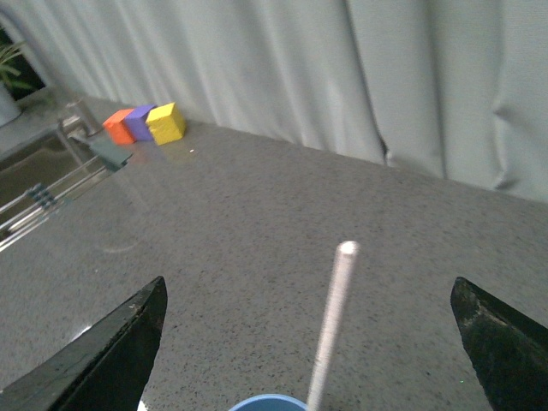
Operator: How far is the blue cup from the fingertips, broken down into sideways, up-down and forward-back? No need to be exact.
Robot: 11 mm left; 118 mm down; 36 mm forward
